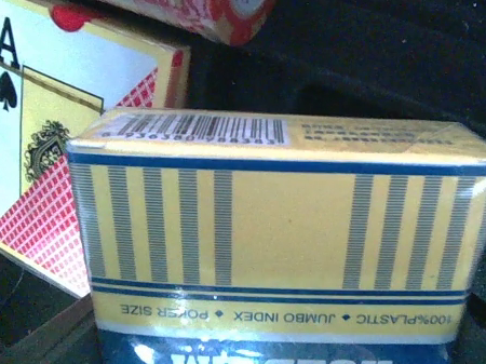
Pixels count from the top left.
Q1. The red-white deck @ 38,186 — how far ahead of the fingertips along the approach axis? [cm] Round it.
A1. 4 centimetres

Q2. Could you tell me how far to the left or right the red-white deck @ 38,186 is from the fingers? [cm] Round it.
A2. left 7 centimetres

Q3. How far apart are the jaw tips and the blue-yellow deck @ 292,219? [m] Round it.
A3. 0.04 metres

